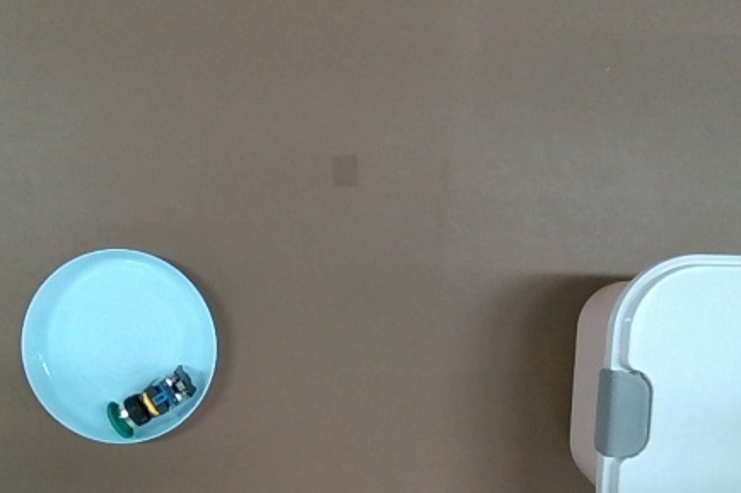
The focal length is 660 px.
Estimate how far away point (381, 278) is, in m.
0.63
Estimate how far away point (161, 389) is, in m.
0.61
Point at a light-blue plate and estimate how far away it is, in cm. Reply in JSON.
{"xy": [93, 335], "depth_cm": 63.5}
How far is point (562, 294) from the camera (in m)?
0.63
